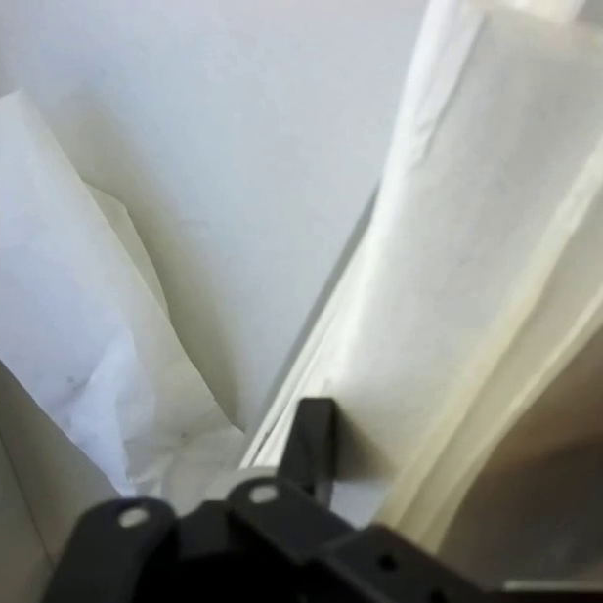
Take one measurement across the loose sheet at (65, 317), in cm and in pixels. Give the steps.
Actual size ≈ 8.4 cm
Endpoints: (4, 365), (147, 254)
Apparent size = √((147 − 4)² + (365 − 254)²) = 181 px
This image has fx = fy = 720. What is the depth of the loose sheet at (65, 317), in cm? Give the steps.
Depth = focal length × actual size / apparent size = 720 × 8.4 / 181 = 33.4 cm
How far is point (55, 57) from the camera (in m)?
0.309
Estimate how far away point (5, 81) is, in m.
0.318
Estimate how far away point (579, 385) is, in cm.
13.4
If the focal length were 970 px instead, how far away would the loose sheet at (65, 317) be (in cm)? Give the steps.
Depth = focal length × actual size / apparent size = 970 × 8.4 / 181 = 45.0 cm
